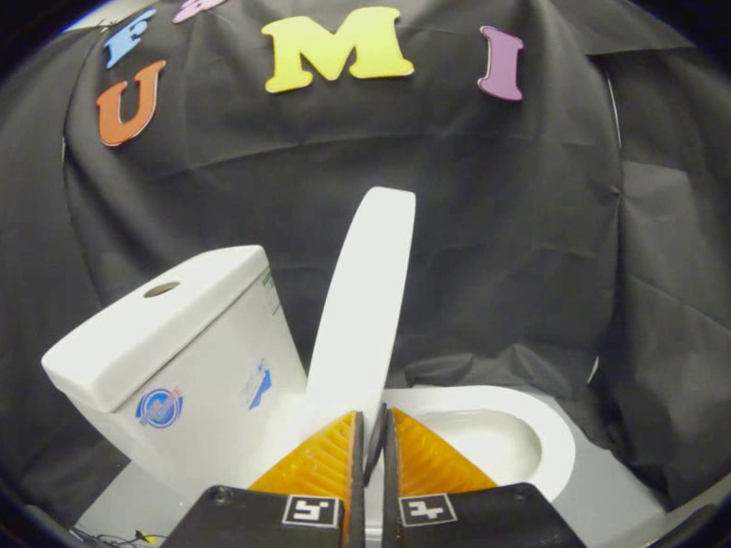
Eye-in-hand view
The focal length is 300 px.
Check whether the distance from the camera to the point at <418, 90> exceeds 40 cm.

Yes.

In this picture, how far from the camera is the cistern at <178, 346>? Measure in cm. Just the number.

23.8

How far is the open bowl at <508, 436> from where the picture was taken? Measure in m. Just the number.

0.459

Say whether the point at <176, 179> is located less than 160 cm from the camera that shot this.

Yes.

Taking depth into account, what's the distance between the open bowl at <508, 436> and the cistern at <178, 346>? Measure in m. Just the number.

0.579

